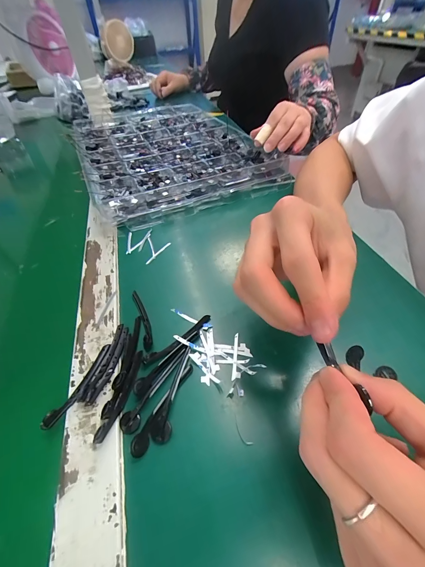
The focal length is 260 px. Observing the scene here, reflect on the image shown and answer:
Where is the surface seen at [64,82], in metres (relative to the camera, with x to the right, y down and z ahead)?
(-0.434, -0.589, 0.771)

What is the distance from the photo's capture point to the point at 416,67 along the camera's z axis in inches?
64.31

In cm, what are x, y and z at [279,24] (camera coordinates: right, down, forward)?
(17.0, -65.3, 66.5)

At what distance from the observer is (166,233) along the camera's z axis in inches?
14.02

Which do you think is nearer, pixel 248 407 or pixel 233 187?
pixel 248 407

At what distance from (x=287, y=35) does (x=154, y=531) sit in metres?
0.990

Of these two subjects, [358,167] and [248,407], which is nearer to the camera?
[248,407]

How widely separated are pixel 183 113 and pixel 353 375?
2.312 ft

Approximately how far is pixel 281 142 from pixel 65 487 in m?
0.473

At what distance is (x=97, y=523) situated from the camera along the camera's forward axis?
0.156 meters

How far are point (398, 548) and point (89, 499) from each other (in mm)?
165

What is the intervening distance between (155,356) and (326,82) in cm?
69.8

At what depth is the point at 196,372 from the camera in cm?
21.8

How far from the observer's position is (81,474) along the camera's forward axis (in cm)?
17.4

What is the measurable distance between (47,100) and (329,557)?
1.341 meters

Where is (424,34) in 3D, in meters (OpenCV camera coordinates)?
(1.493, -1.754, 1.852)

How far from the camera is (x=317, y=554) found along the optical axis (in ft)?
0.501

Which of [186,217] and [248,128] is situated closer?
[186,217]

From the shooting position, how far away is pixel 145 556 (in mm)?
147

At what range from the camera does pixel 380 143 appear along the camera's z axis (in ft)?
1.004

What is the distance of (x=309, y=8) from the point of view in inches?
26.24

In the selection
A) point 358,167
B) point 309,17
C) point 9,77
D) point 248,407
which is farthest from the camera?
point 9,77

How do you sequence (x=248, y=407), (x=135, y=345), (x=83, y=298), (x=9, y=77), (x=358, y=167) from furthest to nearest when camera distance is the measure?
(x=9, y=77), (x=358, y=167), (x=83, y=298), (x=135, y=345), (x=248, y=407)
